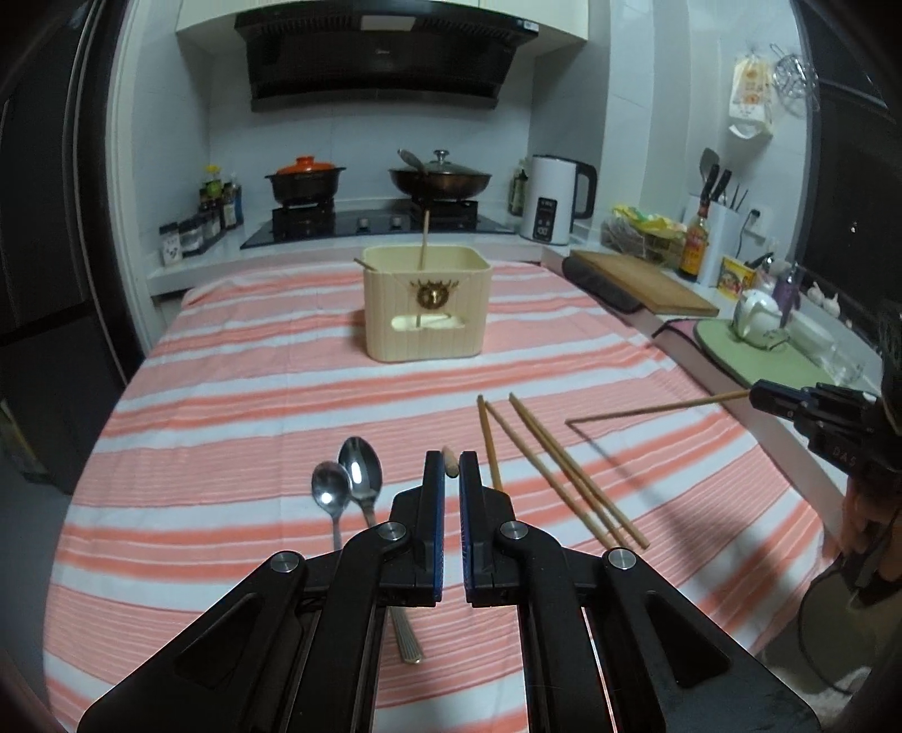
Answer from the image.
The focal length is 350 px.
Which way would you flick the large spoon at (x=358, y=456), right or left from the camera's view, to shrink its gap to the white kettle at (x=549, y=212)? right
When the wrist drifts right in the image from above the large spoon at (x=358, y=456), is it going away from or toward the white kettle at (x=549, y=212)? toward
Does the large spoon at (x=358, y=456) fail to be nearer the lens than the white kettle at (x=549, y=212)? no
